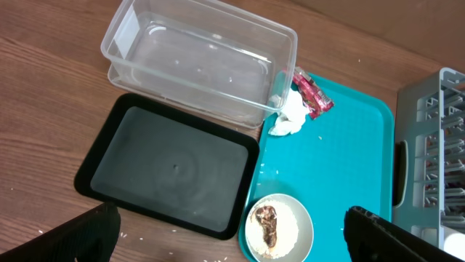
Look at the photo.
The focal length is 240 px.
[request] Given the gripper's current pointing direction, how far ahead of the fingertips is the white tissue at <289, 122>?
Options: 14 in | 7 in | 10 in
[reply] 14 in
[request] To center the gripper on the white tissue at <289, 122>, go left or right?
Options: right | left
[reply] right
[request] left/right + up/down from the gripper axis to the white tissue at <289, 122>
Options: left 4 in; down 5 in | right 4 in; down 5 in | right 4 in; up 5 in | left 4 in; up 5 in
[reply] right 4 in; down 5 in
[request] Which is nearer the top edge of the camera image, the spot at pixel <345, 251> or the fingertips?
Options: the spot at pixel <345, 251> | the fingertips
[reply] the fingertips
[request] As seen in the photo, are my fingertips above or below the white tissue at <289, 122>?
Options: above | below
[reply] below
